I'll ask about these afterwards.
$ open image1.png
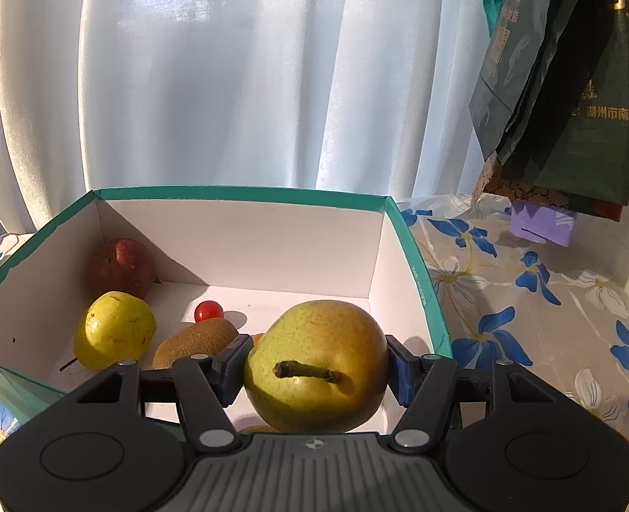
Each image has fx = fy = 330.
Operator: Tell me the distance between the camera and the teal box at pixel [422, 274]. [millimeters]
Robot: 182 mm
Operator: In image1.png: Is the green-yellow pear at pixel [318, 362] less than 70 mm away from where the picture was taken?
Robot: no
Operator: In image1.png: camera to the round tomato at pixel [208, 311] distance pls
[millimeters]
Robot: 266 mm
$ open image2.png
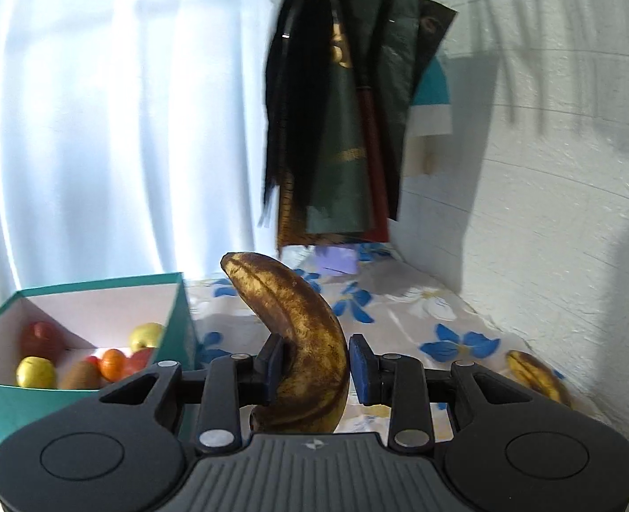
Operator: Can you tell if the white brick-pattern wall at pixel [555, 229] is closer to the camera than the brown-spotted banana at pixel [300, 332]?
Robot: no
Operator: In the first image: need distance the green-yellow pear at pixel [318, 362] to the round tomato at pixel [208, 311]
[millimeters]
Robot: 191 mm
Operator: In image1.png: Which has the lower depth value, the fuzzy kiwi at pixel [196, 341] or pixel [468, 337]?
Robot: the fuzzy kiwi at pixel [196, 341]
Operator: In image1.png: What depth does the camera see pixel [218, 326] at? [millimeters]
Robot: 232 mm
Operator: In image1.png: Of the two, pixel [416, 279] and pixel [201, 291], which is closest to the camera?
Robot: pixel [416, 279]
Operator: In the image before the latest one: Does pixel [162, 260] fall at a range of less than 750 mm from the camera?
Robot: yes
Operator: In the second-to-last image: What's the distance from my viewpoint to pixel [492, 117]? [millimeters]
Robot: 283 mm
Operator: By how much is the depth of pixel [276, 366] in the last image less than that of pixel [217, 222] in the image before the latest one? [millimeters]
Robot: 181 mm
